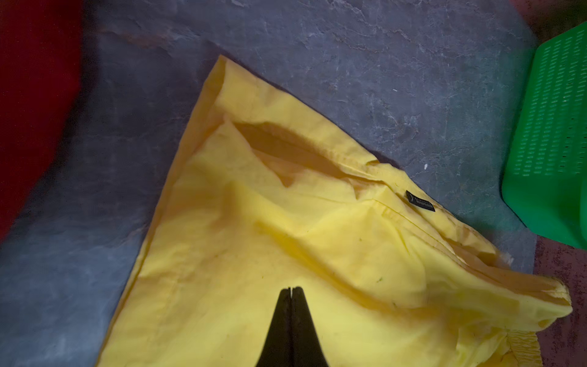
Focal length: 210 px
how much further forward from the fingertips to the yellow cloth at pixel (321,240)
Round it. Approx. 3 in
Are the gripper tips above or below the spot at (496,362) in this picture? Above
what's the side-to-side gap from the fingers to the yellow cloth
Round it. 1 in to the right
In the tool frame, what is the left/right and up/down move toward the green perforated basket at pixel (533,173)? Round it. 15 in to the right, 2 in down
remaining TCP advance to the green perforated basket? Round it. Approx. 9 in
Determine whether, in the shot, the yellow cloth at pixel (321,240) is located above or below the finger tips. Above
